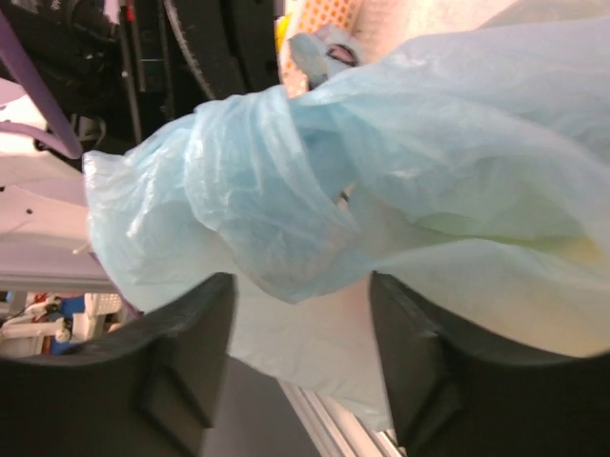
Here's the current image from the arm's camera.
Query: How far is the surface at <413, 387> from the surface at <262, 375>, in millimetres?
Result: That's roughly 471 millimetres.
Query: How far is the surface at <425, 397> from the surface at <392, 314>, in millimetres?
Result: That's roughly 33 millimetres.
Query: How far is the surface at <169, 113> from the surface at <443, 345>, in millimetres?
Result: That's roughly 155 millimetres.
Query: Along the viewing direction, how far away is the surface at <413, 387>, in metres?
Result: About 0.092 metres.
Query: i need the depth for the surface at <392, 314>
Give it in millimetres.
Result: It's about 113 millimetres away.
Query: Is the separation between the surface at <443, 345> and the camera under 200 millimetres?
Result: yes
